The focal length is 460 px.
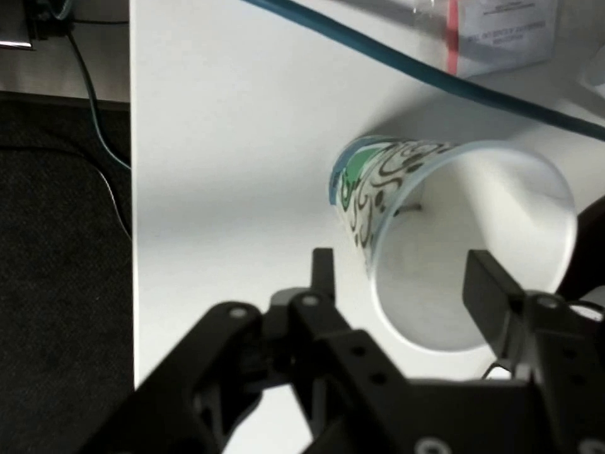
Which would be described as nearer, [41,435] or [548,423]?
[548,423]

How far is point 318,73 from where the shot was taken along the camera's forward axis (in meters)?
0.251

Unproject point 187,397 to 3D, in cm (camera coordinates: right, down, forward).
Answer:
(-2.2, 3.3, 8.9)

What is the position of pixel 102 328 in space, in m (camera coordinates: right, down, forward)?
(-0.549, 0.280, 1.287)

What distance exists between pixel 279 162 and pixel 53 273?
113.8cm

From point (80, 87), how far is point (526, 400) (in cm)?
115.9

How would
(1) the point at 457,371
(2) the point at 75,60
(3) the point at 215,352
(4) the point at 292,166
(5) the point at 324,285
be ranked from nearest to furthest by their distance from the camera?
(3) the point at 215,352
(5) the point at 324,285
(4) the point at 292,166
(1) the point at 457,371
(2) the point at 75,60

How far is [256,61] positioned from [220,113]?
0.107 feet

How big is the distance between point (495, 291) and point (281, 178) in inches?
6.05

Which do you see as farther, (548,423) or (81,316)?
(81,316)

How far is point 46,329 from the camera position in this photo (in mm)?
1256

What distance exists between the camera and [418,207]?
287mm

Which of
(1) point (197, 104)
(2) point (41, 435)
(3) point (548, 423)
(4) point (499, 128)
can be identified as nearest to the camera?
(3) point (548, 423)

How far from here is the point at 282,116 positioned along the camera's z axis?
25.5cm

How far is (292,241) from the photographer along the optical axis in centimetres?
28.3

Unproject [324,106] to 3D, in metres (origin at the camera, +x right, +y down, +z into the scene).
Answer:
(0.013, -0.067, 0.258)

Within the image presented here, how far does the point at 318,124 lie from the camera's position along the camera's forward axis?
261 mm

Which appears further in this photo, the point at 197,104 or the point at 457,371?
the point at 457,371

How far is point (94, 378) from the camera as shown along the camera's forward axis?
1338 millimetres

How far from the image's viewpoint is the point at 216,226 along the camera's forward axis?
26.9cm

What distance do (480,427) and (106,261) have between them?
1256mm

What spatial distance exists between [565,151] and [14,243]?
122.7 centimetres

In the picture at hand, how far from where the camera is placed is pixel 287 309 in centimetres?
12.5
